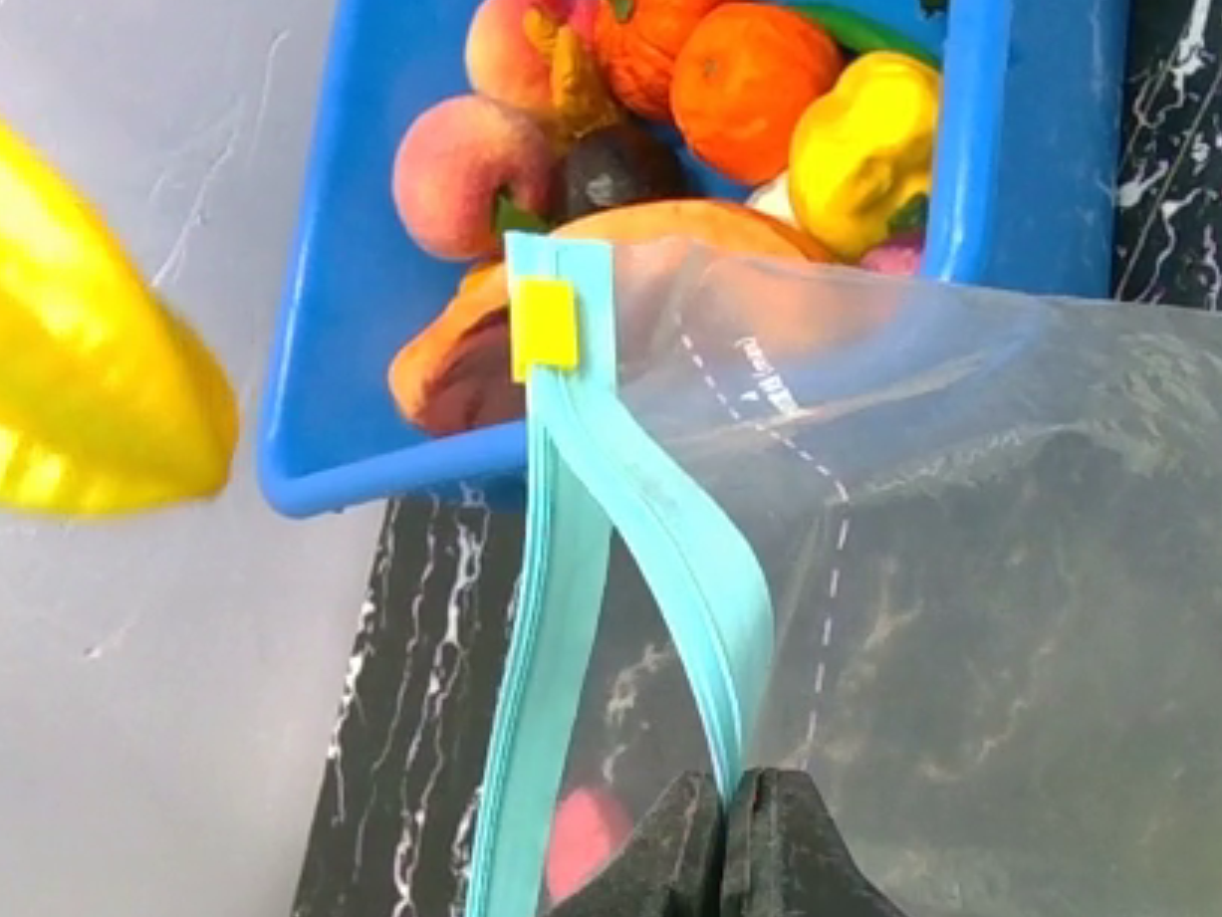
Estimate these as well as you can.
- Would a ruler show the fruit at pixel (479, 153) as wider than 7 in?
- no
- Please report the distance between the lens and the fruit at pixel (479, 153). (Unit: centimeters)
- Looks like 55.8 cm.
